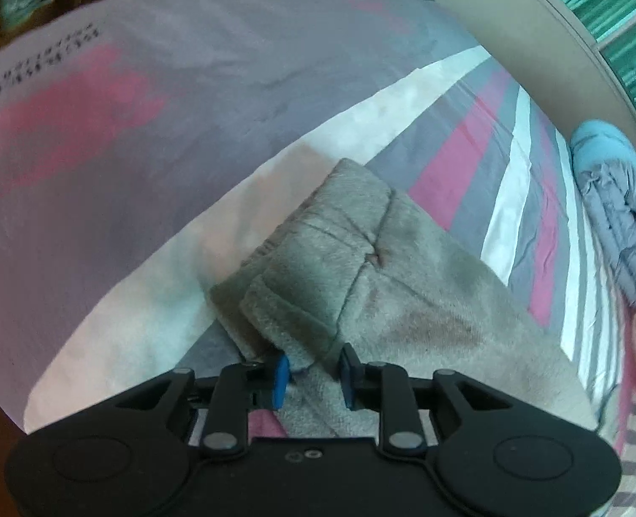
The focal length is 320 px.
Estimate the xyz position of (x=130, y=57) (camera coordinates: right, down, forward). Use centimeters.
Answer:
(-16.5, -18.4, 20.1)

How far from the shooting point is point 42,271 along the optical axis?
5.06 inches

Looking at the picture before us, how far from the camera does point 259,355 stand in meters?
0.15

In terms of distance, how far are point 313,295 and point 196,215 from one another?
9.0 cm

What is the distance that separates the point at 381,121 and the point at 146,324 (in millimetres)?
291

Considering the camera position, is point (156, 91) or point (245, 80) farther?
point (245, 80)

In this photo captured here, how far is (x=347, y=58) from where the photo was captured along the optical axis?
1.093 ft

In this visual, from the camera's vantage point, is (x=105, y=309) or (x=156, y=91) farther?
(x=156, y=91)

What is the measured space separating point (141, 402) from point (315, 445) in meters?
0.05

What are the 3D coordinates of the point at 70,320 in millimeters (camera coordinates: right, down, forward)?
(-134, 31, 129)

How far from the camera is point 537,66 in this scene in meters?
0.99

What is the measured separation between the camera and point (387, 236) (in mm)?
191

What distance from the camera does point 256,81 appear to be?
0.25 meters

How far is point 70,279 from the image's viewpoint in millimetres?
136

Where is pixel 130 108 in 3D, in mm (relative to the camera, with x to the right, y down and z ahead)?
(-140, -116, 187)

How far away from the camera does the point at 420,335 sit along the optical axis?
0.17 metres

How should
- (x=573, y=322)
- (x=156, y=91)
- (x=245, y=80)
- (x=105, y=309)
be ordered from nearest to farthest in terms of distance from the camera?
(x=105, y=309) → (x=156, y=91) → (x=245, y=80) → (x=573, y=322)

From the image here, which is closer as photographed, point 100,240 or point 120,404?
point 120,404

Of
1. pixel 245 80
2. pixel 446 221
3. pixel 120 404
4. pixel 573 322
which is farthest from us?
pixel 573 322

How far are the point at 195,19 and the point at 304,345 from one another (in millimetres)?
348

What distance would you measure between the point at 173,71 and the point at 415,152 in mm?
254

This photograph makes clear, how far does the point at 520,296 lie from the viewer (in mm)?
314
